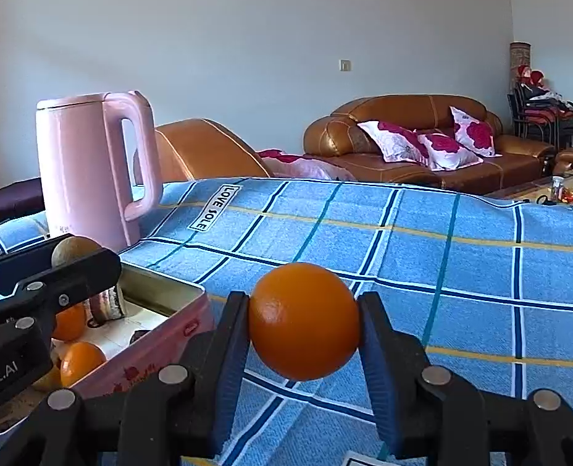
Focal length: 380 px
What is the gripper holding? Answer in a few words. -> A round orange fruit
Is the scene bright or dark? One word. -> Bright
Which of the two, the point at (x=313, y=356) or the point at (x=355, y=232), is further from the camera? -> My answer is the point at (x=355, y=232).
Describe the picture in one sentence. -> A black gripper holds an orange above a table with a blue striped cloth, with a pink pitcher and a box of items on the left and a brown sofa with cushions in the background.
